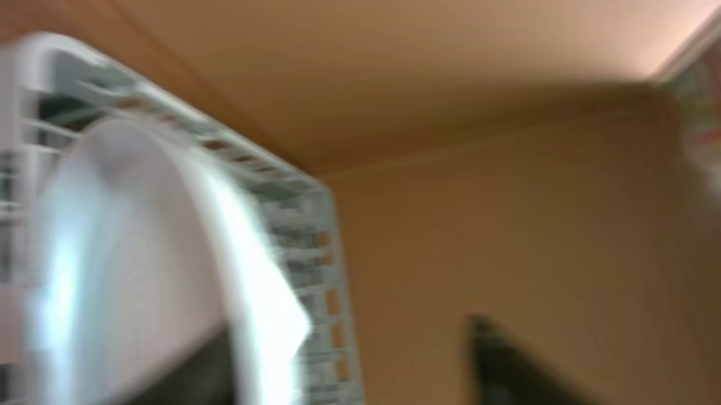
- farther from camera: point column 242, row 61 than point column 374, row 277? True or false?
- false
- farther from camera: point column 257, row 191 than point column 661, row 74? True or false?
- false
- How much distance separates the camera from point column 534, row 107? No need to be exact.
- approximately 27 inches
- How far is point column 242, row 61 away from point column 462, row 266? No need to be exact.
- approximately 19 inches
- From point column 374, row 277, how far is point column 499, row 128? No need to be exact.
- approximately 15 inches
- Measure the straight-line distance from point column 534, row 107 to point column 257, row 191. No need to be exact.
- approximately 21 inches
